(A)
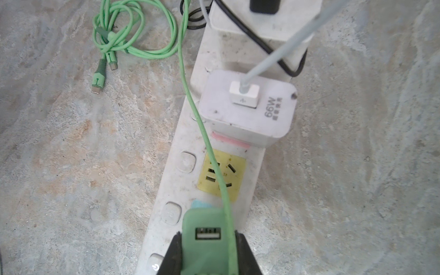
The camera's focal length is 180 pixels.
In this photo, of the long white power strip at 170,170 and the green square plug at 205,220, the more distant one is the long white power strip.
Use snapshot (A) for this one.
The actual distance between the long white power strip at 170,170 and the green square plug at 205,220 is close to 7.5 centimeters.
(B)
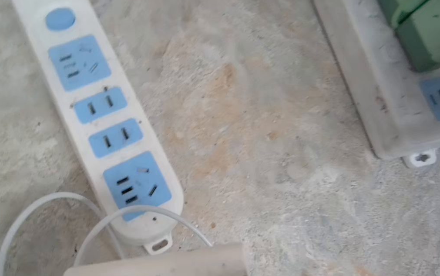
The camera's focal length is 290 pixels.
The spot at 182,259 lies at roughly 8.2 centimeters from the camera.
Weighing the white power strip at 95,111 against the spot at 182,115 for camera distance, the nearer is the white power strip at 95,111.
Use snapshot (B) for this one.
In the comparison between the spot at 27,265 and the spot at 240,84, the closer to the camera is the spot at 27,265.
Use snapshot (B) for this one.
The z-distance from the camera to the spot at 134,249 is 18.7 centimeters.
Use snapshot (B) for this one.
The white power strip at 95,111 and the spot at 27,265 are 10.4 centimeters apart.
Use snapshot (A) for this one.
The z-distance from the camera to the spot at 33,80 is 21.6 centimeters.
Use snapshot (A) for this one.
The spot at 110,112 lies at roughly 19.8 centimeters from the camera.
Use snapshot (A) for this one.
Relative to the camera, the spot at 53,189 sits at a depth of 19.6 centimeters.
